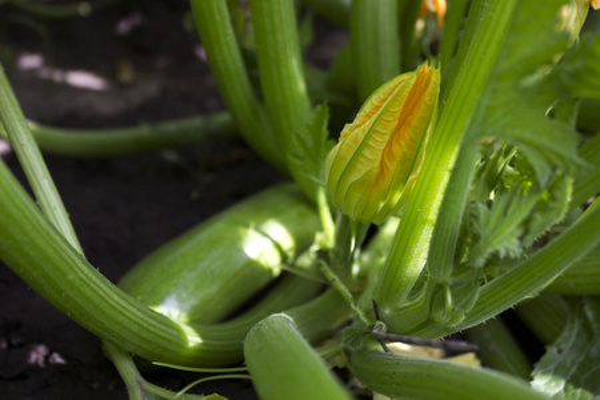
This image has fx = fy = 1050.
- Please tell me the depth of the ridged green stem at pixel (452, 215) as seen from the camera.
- around 51.1 cm
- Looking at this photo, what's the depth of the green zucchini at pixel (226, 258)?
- around 70.6 cm
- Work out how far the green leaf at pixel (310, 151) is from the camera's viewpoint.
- around 64.8 cm
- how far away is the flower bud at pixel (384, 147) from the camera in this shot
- around 56.9 cm
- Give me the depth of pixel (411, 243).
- around 56.0 cm
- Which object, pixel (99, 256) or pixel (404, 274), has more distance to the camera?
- pixel (99, 256)
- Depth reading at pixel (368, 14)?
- around 73.0 cm
